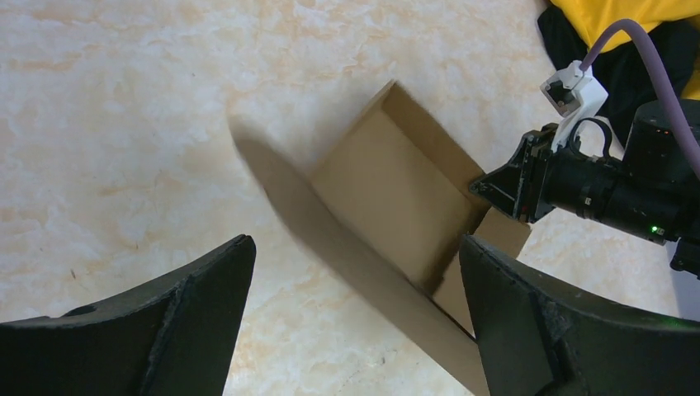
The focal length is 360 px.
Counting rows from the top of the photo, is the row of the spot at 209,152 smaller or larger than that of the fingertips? smaller
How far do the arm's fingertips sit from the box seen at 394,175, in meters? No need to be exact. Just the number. 0.32
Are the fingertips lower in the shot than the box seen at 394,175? yes
